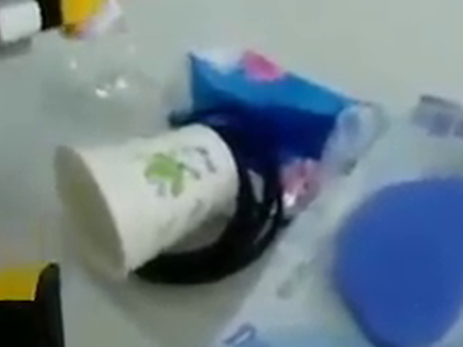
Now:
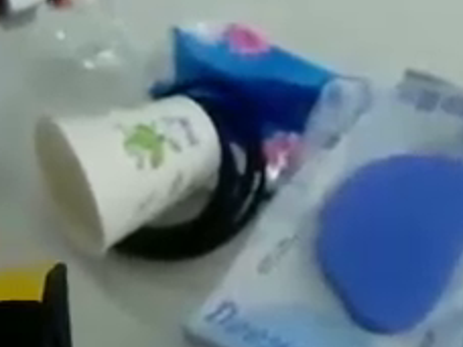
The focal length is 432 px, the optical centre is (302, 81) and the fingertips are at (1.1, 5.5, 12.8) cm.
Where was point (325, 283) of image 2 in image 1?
[343, 305]
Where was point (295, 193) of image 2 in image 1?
[312, 219]
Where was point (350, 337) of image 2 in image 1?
out of view
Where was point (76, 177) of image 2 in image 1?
[97, 204]
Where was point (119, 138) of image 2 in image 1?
[139, 166]
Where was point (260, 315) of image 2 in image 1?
[279, 338]
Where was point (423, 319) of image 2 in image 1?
[439, 340]
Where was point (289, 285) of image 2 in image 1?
[307, 308]
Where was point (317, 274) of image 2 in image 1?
[335, 297]
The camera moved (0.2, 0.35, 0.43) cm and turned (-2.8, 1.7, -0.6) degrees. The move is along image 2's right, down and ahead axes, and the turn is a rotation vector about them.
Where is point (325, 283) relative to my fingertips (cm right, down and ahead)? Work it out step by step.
Match in image 1: (343, 305)
Lens distortion: too large to triangulate
Estimated depth ≈ 18.5 cm
Right of the camera ≈ 1.1 cm
Down from the camera ≈ 9.4 cm
From the fingertips = (right, down, depth) - fingertips = (1.1, 9.4, 18.5) - (1.1, 5.5, 12.8) = (0.0, 3.9, 5.7) cm
Between the fingers? no
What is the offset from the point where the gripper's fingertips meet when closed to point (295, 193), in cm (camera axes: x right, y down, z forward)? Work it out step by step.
Match in image 1: (312, 219)
Lens distortion: small
With the camera's turn undone = (312, 219) rotated by (2.8, -1.7, 0.6) degrees = (298, 196)
Shift in x = 298 - 295 = 3 px, too small to triangulate
Estimated depth ≈ 21.9 cm
Right of the camera ≈ -0.4 cm
Down from the camera ≈ 5.9 cm
From the fingertips = (right, down, depth) - fingertips = (-0.4, 5.9, 21.9) - (1.1, 5.5, 12.8) = (-1.5, 0.4, 9.1) cm
Between the fingers? no
